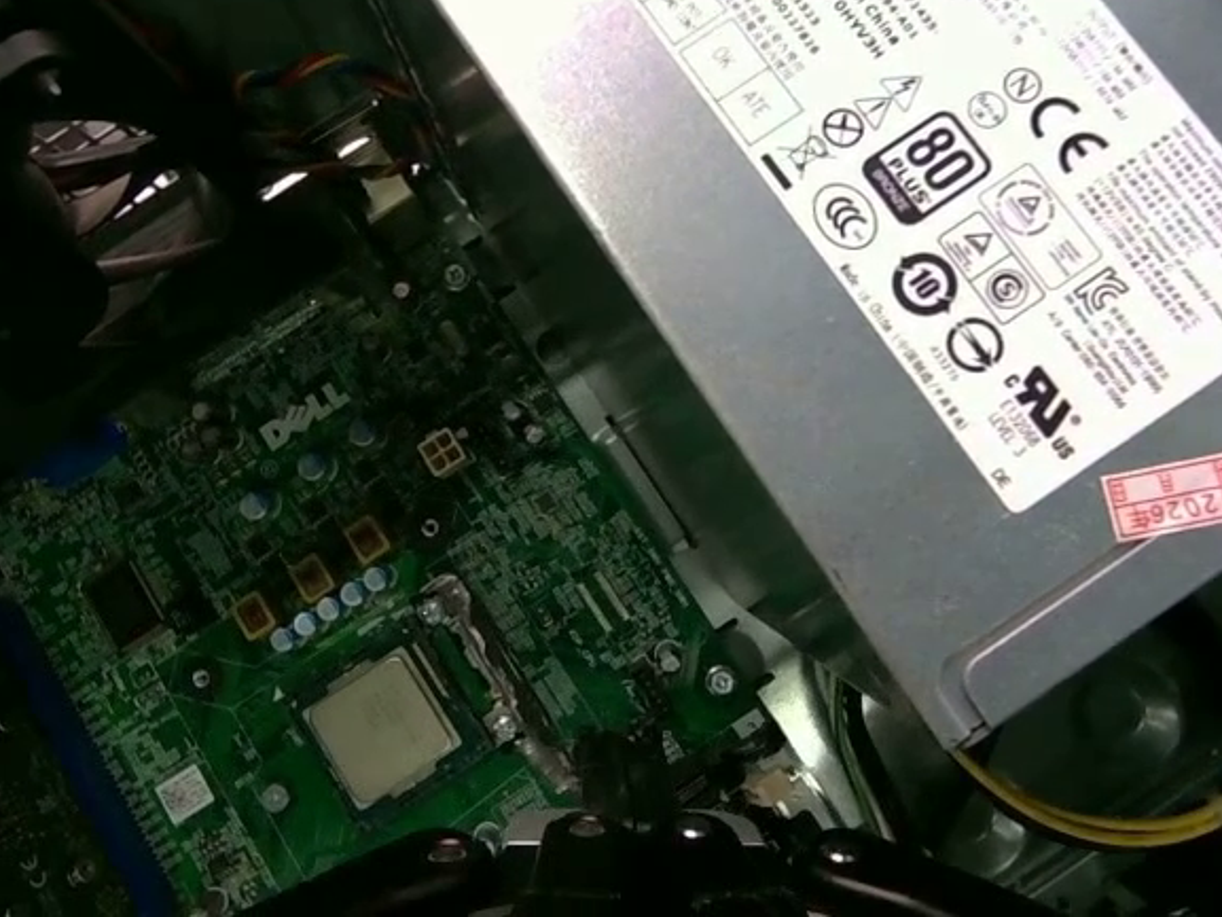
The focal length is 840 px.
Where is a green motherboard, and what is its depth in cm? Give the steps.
Location: (337, 610)
Endpoints: (116, 780), (603, 465)
Size in pixels = sqrt((603 - 116)^2 + (780 - 465)^2) = 580 px
Actual size ≈ 15.8 cm
Depth = focal length * actual size / size in pixels = 840 * 15.8 / 580 = 22.9 cm
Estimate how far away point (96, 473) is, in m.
0.24
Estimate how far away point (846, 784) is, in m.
0.22
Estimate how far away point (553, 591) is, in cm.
22.7
